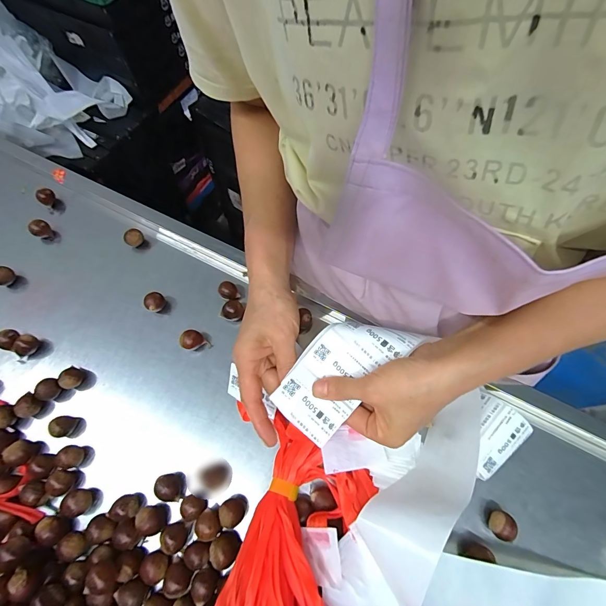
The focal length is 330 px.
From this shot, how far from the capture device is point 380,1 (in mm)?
137

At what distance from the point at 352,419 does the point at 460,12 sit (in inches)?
10.30

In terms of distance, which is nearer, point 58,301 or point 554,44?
point 554,44

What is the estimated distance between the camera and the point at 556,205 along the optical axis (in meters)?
0.157

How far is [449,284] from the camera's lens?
0.696ft

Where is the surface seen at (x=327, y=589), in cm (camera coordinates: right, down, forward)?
(1.9, 22.4, 26.2)

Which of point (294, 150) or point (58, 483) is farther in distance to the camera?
point (58, 483)

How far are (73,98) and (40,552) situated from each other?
959 mm

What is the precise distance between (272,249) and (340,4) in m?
0.196

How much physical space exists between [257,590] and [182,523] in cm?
9.6

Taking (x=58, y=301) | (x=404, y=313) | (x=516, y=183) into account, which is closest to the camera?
(x=516, y=183)

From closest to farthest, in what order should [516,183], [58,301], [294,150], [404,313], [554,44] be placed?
[554,44], [516,183], [294,150], [404,313], [58,301]

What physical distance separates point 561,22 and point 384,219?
10.2cm

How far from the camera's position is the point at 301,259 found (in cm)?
36.6

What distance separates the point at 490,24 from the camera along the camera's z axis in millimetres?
128

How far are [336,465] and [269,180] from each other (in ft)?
0.914

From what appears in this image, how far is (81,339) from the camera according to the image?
38.8 cm

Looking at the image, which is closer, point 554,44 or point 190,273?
point 554,44

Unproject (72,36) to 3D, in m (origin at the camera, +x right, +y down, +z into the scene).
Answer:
(-0.580, -0.670, 0.841)

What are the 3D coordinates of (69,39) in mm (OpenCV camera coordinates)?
(-596, -672, 853)

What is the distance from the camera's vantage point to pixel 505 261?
157mm

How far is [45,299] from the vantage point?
411mm

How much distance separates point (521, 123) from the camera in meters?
0.145
